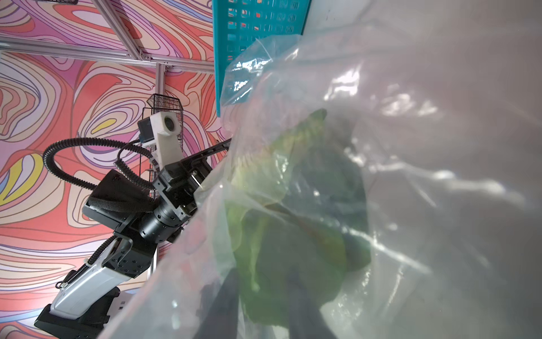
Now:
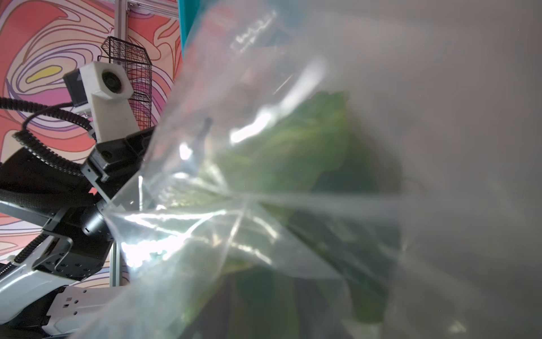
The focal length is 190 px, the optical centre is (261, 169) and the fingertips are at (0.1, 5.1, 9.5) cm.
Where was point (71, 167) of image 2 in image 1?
[144, 183]
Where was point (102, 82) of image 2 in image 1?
[164, 125]
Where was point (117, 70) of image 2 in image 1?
[172, 116]
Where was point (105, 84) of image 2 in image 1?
[166, 126]
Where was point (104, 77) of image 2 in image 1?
[165, 121]
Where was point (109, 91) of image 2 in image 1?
[168, 130]
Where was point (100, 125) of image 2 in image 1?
[161, 154]
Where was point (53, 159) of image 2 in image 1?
[134, 178]
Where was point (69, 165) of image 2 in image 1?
[142, 182]
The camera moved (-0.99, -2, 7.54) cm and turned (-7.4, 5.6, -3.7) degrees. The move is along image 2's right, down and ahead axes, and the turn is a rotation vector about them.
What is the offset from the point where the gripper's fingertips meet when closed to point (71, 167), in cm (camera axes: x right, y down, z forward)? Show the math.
Match in image 1: (144, 183)
Lens distortion: small
Without the rotation = (144, 183) rotated by (7.4, -5.6, 3.7) degrees = (117, 150)
Shift in x = 117 - 71 = 46 px
Pixels from centre = 117 - 261 = -144 px
Depth = (focal length · move right - pixels from centre · move ahead) / shift = (190 · (-0.99) - (-144) · 7.54) / 46 = (-188.1 - (-1085.76)) / 46 = 897.66 / 46 = 19.5 cm
Right of the camera = (x - centre x) · depth / focal length = (71 - 261) · 19.5 / 190 = -19.5 cm
Down from the camera = (y - centre y) · depth / focal length = (167 - 169) · 19.5 / 190 = -0.2 cm
Offset = (right, down, depth) - fingertips = (-19.5, -0.2, 19.5) - (0.1, 5.1, 9.5) = (-19.6, -5.3, 10.0) cm
Is that point where the fingertips would close? no
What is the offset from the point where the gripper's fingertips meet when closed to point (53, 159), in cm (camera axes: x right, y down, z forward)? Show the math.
Match in image 1: (134, 178)
Lens distortion: small
Without the rotation = (134, 178) rotated by (7.4, -5.6, 3.7) degrees = (105, 144)
Shift in x = 105 - 53 = 52 px
Pixels from centre = 105 - 261 = -156 px
Depth = (focal length · move right - pixels from centre · move ahead) / shift = (190 · (-0.99) - (-156) · 7.54) / 52 = (-188.1 - (-1176.24)) / 52 = 988.14 / 52 = 19.0 cm
Right of the camera ≈ -21.0 cm
Down from the camera ≈ -0.9 cm
Offset = (right, down, depth) - fingertips = (-21.0, -0.9, 19.0) - (0.1, 5.1, 9.5) = (-21.1, -6.0, 9.5) cm
Is that point where the fingertips would close? no
